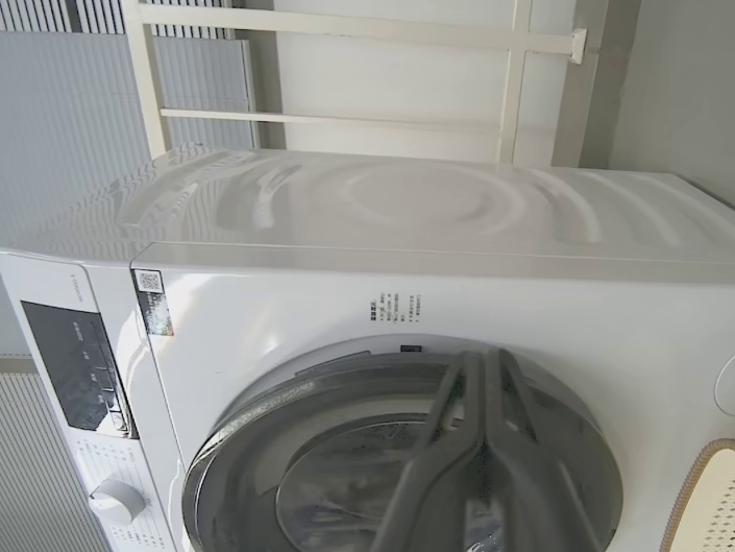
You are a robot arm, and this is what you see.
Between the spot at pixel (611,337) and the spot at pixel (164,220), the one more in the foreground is the spot at pixel (611,337).
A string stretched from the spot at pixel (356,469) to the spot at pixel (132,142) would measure 93.1 centimeters.
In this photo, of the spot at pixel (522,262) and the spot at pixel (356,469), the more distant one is the spot at pixel (356,469).
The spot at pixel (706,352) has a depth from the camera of 43.5 centimeters.
